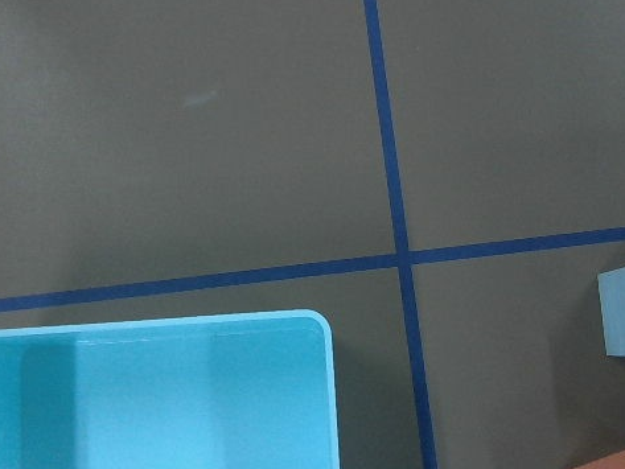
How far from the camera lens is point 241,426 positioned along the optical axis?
17.53 inches

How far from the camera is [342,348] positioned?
450 mm

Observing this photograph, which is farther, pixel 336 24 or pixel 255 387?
pixel 336 24

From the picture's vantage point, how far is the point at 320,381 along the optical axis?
447mm

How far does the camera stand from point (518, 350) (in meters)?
0.442

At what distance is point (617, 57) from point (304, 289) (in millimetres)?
303

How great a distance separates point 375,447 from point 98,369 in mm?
209

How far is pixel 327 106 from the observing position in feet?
1.558

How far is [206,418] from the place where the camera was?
44.7cm

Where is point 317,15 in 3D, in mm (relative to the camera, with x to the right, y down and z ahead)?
(4, -174, 485)

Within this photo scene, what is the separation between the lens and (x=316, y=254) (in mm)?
461

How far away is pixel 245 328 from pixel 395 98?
0.685 feet

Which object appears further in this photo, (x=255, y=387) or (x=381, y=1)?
(x=381, y=1)

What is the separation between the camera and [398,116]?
0.470 metres

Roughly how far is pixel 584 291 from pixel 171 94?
13.72 inches

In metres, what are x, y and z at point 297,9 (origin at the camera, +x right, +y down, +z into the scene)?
(-0.011, -0.178, 0.486)

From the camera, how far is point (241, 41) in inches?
19.13

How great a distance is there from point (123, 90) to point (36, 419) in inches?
9.98

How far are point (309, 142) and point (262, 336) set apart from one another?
151 millimetres

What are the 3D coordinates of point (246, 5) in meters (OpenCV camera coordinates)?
(-0.052, -0.182, 0.490)

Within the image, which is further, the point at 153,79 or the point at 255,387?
the point at 153,79
